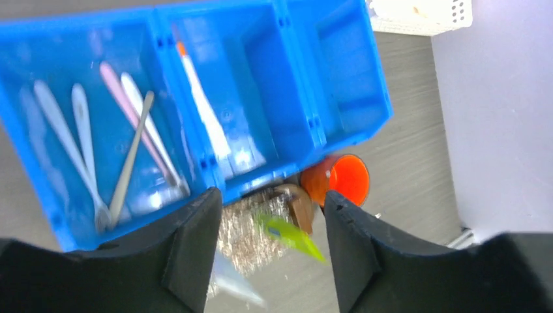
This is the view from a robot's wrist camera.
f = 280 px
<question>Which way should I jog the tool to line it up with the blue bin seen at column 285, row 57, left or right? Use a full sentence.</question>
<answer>Measured against the claw, the blue bin seen at column 285, row 57 lies right.</answer>
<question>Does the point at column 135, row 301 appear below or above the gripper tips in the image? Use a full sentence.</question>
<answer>In the image, the point at column 135, row 301 is below the gripper tips.</answer>
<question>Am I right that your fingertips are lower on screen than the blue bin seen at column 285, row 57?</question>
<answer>Yes.</answer>
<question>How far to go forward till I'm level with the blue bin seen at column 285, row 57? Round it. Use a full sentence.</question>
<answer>The fingertips would draw level with the blue bin seen at column 285, row 57 after a forward move of 10 inches.</answer>
